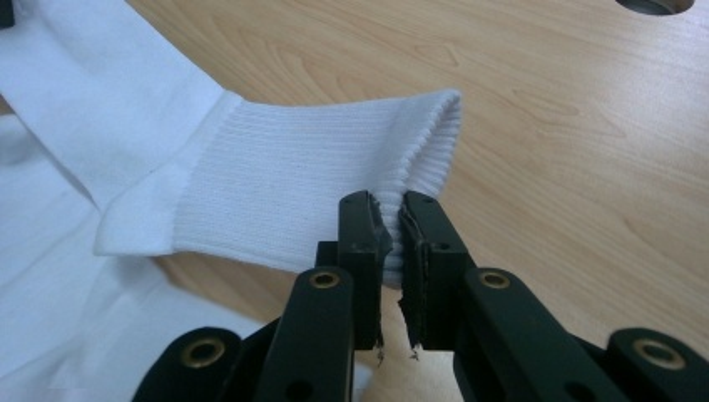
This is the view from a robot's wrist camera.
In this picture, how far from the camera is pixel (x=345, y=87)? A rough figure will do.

Depth: 22cm.

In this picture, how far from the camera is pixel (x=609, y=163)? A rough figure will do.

Depth: 18cm.

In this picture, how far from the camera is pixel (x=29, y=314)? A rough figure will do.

Depth: 17cm.

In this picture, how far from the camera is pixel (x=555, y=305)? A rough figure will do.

Depth: 15cm.

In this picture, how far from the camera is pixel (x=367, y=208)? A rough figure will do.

Depth: 9cm.

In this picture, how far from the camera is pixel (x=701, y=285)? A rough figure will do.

Depth: 15cm.

